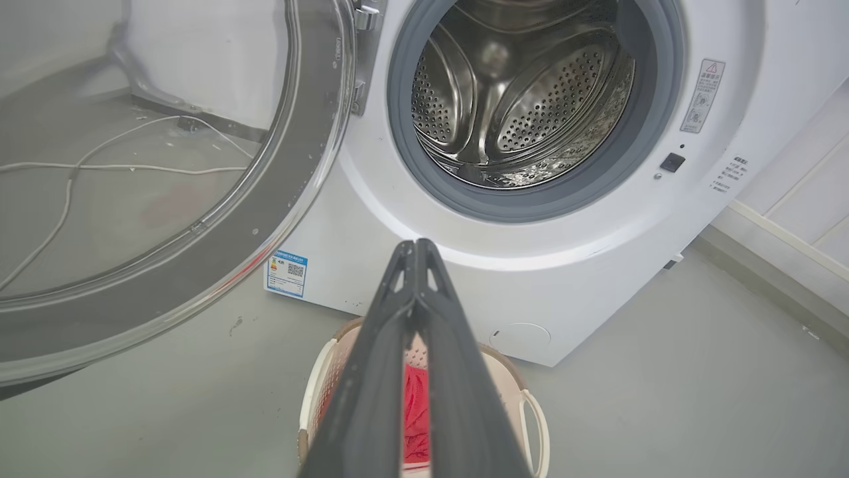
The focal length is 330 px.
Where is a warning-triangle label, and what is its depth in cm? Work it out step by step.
Position in the image: (703, 95)
Edge pixels: (691, 132), (715, 60)
Size in the image = sqrt((715 - 691)**2 + (132 - 60)**2) = 76 px
Physical size ~ 8.1 cm
Depth = focal length * physical size / size in the image = 330 * 8.1 / 76 = 35.2 cm
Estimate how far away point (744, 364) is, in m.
0.931
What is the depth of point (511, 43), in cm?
67.8
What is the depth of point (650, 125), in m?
0.388
